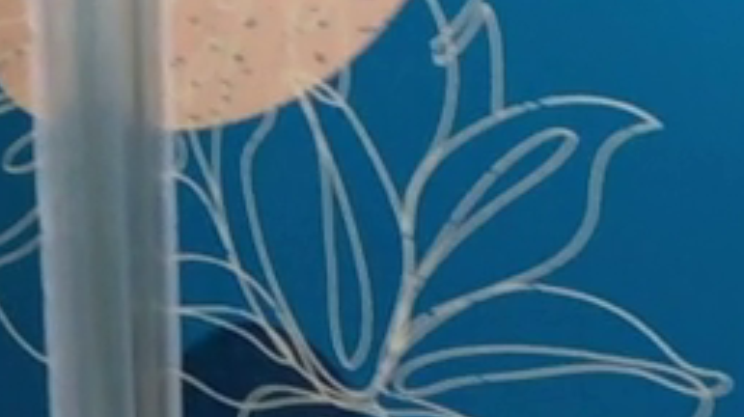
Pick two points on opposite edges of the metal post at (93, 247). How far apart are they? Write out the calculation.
Physical span ≈ 5.4 cm
Endpoints: (42, 249), (172, 244)
Span in the image = √((172 − 42)² + (249 − 244)²) = 130 px
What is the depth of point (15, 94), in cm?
42.2
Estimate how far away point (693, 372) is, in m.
0.408
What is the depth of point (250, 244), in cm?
46.6
